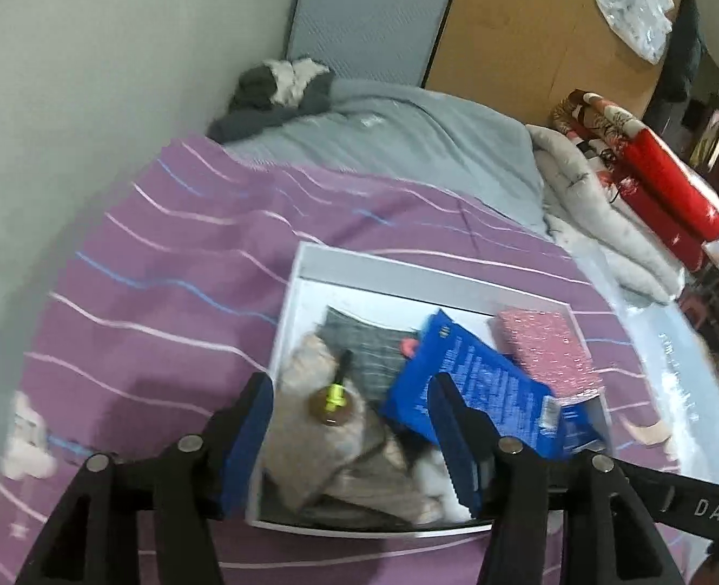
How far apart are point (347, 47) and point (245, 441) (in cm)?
103.8

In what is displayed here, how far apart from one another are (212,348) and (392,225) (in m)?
0.207

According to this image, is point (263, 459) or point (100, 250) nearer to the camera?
point (263, 459)

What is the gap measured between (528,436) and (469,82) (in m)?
0.984

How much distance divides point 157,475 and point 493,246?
0.350 metres

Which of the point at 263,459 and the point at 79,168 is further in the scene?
the point at 79,168

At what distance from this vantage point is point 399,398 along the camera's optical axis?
0.160 meters

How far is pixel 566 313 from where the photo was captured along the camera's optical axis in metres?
0.288

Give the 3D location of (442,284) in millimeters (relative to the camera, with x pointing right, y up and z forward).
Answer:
(69, 7, 271)

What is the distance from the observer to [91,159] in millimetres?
281

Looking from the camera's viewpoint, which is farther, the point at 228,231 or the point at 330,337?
the point at 228,231

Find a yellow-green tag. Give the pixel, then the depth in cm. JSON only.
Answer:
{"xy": [330, 405], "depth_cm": 15.9}

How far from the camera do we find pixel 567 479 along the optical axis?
63 millimetres

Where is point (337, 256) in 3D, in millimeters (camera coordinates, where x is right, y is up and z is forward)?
(-17, 27, 251)

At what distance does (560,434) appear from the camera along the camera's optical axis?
18.2cm

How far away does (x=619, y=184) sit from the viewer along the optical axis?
1.740 ft

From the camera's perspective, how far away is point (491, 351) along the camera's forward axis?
0.717 ft

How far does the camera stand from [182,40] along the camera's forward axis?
0.350 meters
